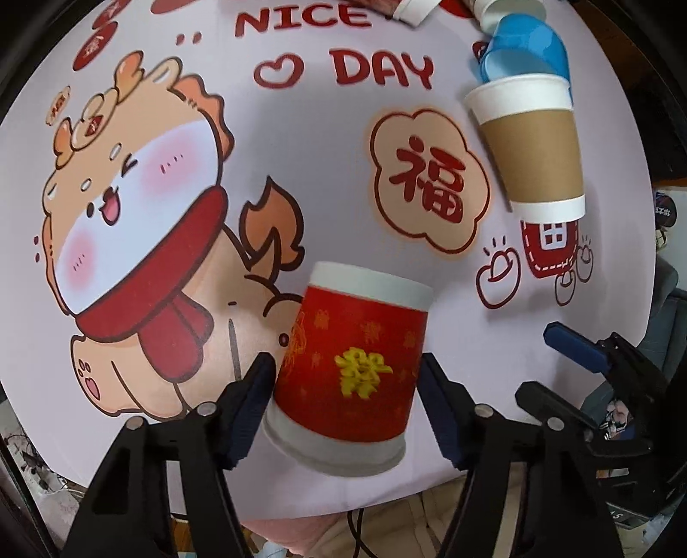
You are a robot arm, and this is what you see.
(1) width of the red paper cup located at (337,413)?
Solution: 0.053 metres
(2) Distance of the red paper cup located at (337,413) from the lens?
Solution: 0.085 metres
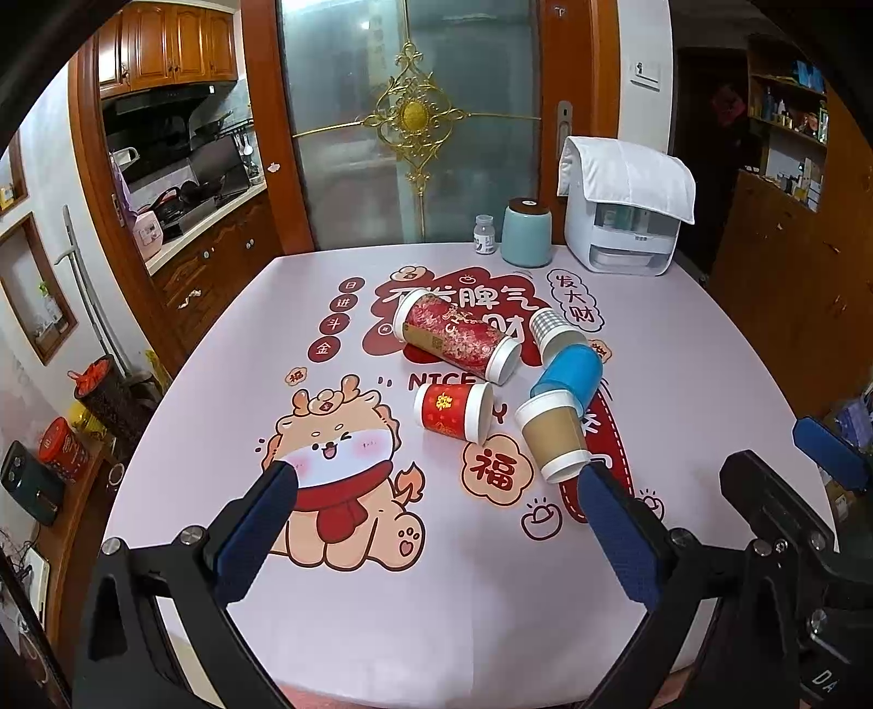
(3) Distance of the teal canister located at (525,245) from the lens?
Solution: 0.659 metres
